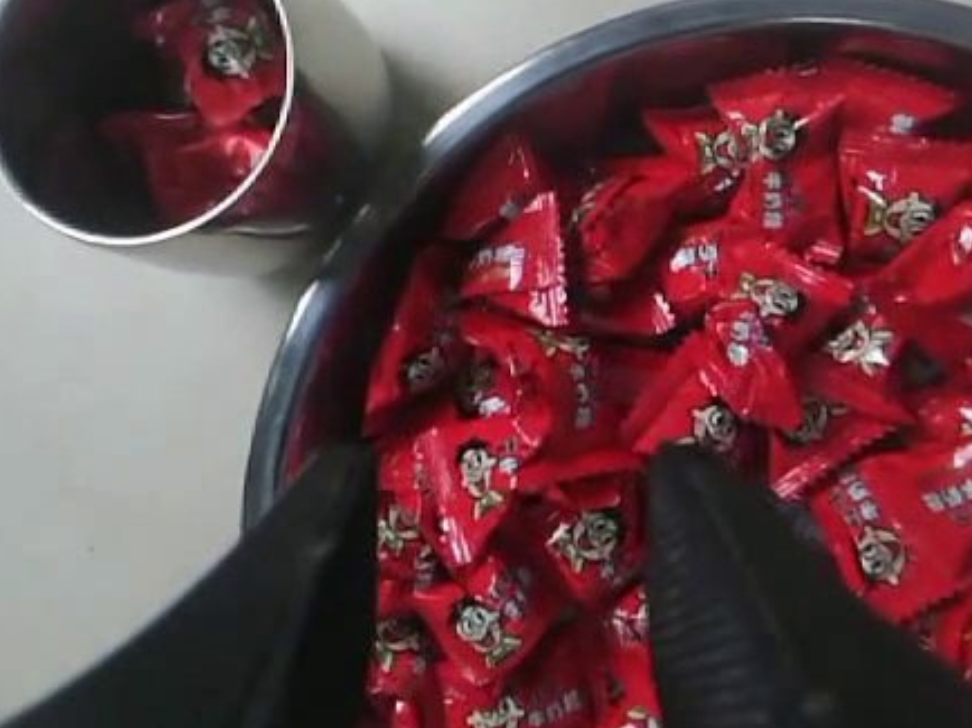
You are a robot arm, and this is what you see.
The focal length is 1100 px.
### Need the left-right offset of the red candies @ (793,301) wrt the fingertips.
right: 59 mm

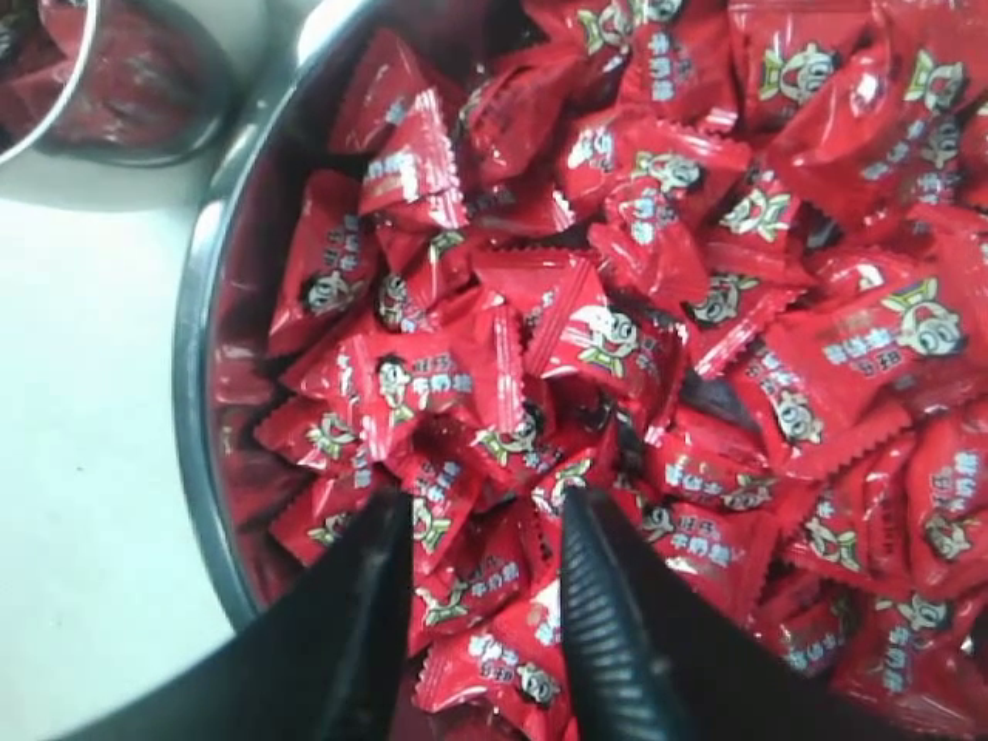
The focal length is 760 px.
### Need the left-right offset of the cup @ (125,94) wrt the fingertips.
left: 64 mm

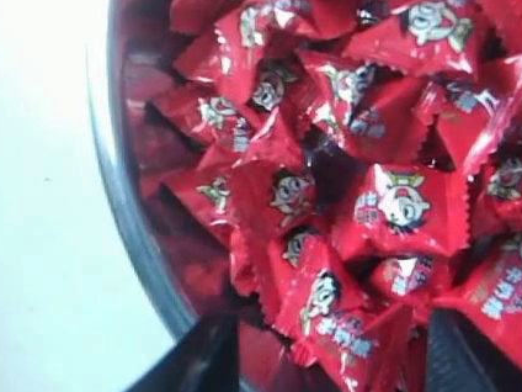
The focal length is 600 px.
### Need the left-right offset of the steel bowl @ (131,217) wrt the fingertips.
left: 56 mm

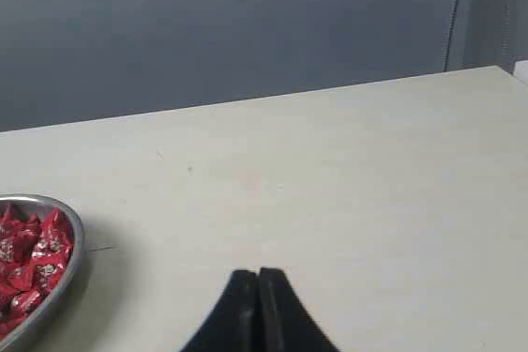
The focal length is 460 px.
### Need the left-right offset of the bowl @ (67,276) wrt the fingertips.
left: 141 mm

